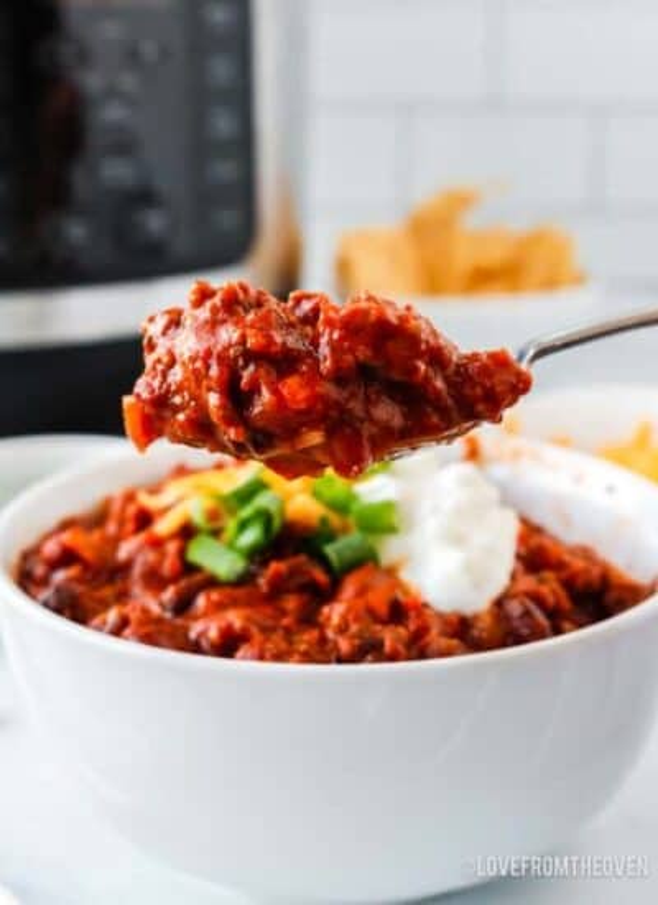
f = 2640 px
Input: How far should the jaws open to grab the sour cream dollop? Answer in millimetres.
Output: 33
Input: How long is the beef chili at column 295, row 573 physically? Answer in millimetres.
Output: 123
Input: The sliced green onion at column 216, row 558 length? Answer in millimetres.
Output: 12
